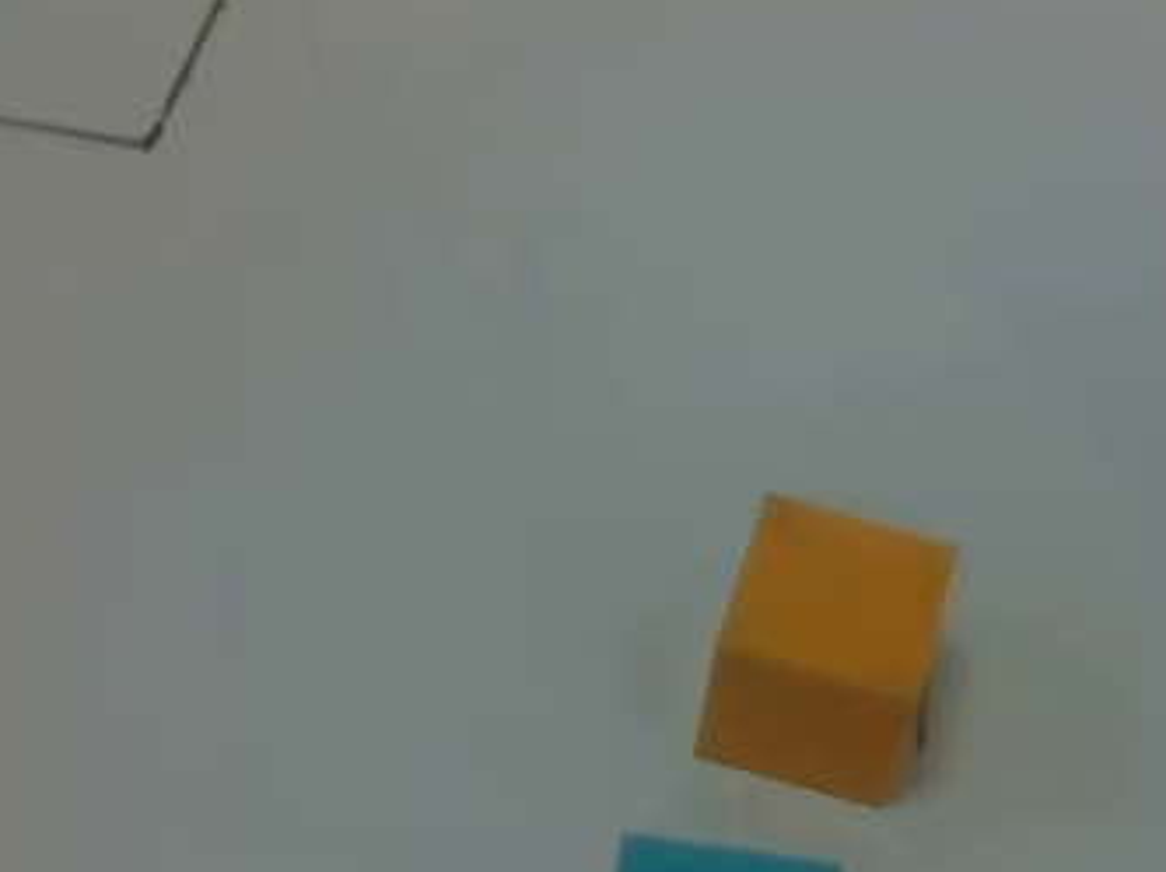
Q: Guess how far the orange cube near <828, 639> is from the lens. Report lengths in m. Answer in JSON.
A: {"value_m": 0.402}
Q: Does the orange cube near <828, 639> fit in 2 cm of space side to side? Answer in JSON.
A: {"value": false}
